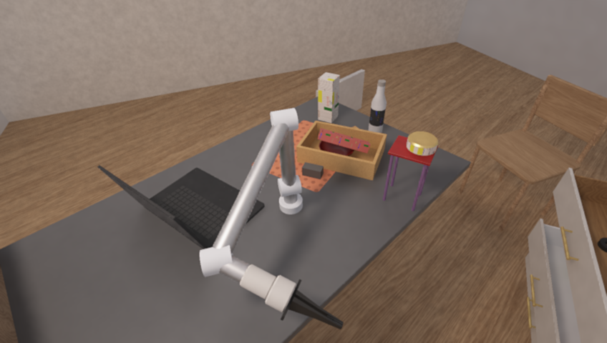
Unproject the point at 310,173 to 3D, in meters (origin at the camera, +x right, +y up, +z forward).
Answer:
(0.025, -0.007, 1.172)

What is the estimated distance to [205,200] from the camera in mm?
1091

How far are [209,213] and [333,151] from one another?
1.763 feet

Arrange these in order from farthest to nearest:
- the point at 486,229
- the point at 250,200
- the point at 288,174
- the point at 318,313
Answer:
the point at 486,229, the point at 288,174, the point at 250,200, the point at 318,313

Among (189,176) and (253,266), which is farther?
(189,176)

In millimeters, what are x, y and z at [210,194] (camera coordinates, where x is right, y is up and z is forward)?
(-326, -79, 1116)

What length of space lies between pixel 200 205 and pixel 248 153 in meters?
0.327

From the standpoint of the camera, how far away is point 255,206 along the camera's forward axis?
1.065 m

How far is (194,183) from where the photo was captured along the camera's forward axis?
3.811 ft

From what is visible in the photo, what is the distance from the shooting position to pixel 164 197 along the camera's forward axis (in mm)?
1110

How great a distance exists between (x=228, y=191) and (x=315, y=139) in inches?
17.53

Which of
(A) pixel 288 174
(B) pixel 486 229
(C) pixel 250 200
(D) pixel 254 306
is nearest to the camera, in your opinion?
(C) pixel 250 200

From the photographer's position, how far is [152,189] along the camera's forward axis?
1160 mm

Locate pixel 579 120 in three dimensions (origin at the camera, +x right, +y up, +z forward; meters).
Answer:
(1.598, 0.296, 1.850)

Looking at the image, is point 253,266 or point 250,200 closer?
point 253,266

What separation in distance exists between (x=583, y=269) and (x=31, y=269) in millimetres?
1719

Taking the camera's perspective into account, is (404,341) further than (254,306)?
Yes

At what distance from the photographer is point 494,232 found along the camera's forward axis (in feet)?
6.903

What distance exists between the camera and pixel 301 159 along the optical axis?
4.062 feet

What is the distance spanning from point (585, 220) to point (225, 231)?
4.155ft

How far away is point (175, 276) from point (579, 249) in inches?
52.89

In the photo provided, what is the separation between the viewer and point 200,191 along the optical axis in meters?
1.126

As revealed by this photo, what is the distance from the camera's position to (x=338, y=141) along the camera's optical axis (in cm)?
119.3
